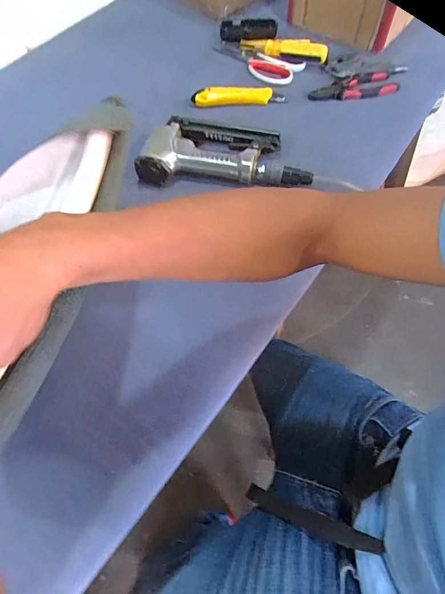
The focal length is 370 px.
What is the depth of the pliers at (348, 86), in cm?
61.7
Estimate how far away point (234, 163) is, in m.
0.54
